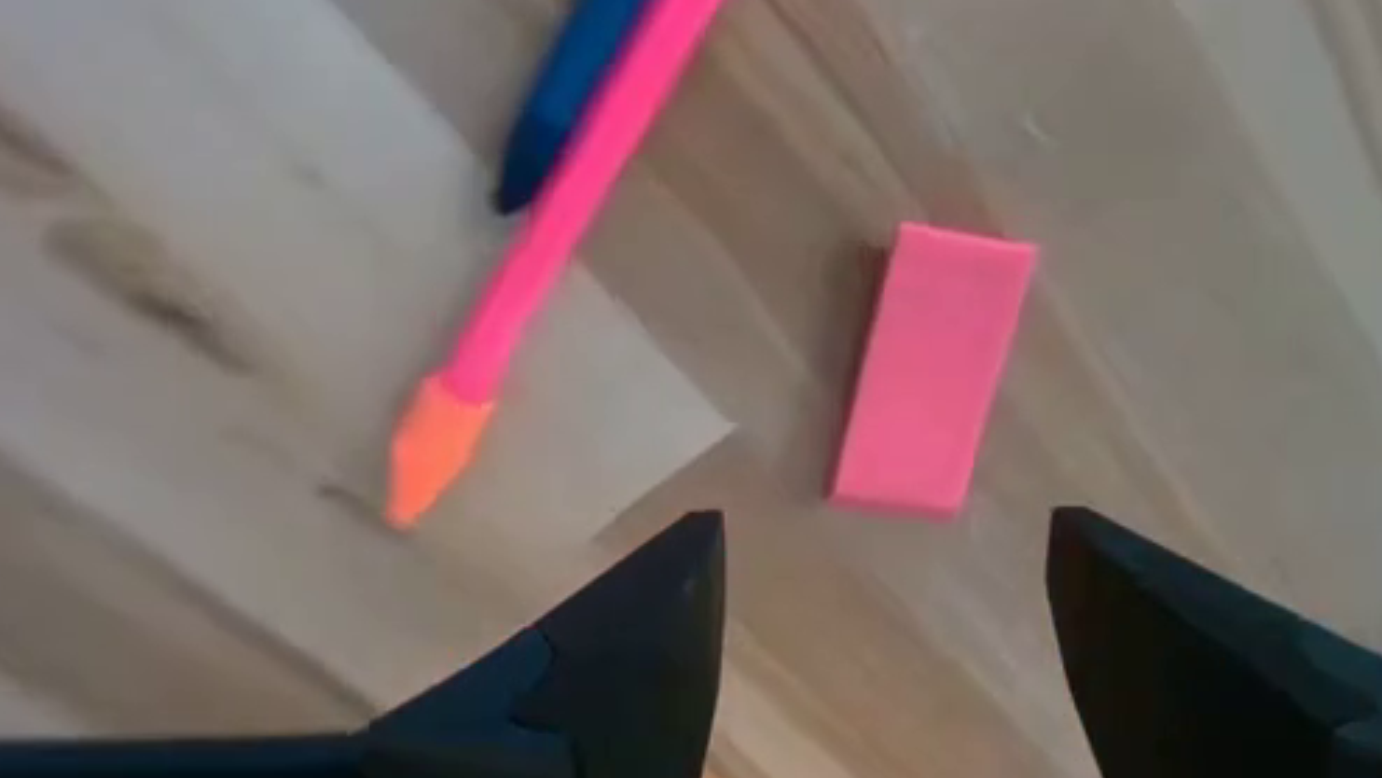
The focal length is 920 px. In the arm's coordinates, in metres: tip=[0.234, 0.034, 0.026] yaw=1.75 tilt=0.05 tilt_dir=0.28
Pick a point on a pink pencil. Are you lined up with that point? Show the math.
Pink pencil: pixel (454, 398)
Where the gripper would land: (874, 407)
Gap right in the picture ≈ -0.063 m
Gap up in the picture ≈ 0.004 m
Picture right, in the arm's axes = (cos(yaw), sin(yaw)) = (cos(1.75), sin(1.75)) = (-0.178, 0.984)
Picture up, in the arm's axes = (-sin(yaw), cos(yaw)) = (-0.984, -0.178)
Move = gap right × picture right + gap up × picture up = -0.063 × (-0.178, 0.984) + 0.004 × (-0.984, -0.178) = (0.007, -0.063) m
Target = tip + move = (0.234, 0.034) + (0.007, -0.063) = (0.241, -0.029) m
Distance to move = √(0.007² + (-0.063)²) = 0.063 m
Lined up (within 0.02 m)? 0.063 ≥ 0.02, so no
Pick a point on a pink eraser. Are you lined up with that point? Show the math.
Pink eraser: pixel (958, 275)
Where the gripper would land: (874, 407)
Gap right in the picture ≈ 0.012 m
Gap up in the picture ≈ 0.022 m
Picture right, in the arm's axes = (cos(yaw), sin(yaw)) = (cos(1.75), sin(1.75)) = (-0.178, 0.984)
Picture up, in the arm's axes = (-sin(yaw), cos(yaw)) = (-0.984, -0.178)
Move = gap right × picture right + gap up × picture up = 0.012 × (-0.178, 0.984) + 0.022 × (-0.984, -0.178) = (-0.024, 0.008) m
Target = tip + move = (0.234, 0.034) + (-0.024, 0.008) = (0.210, 0.042) m
Distance to move = √((-0.024)² + 0.008²) = 0.025 m
Lined up (within 0.02 m)? 0.025 ≥ 0.02, so no
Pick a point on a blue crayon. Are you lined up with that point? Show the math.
Blue crayon: pixel (535, 146)
Where the gripper would land: (874, 407)
Gap right in the picture ≈ -0.047 m
Gap up in the picture ≈ 0.041 m
Picture right, in the arm's axes = (cos(yaw), sin(yaw)) = (cos(1.75), sin(1.75)) = (-0.178, 0.984)
Picture up, in the arm's axes = (-sin(yaw), cos(yaw)) = (-0.984, -0.178)
Move = gap right × picture right + gap up × picture up = -0.047 × (-0.178, 0.984) + 0.041 × (-0.984, -0.178) = (-0.032, -0.054) m
Target = tip + move = (0.234, 0.034) + (-0.032, -0.054) = (0.202, -0.020) m
Distance to move = √((-0.032)² + (-0.054)²) = 0.063 m
Lined up (within 0.02 m)? 0.063 ≥ 0.02, so no
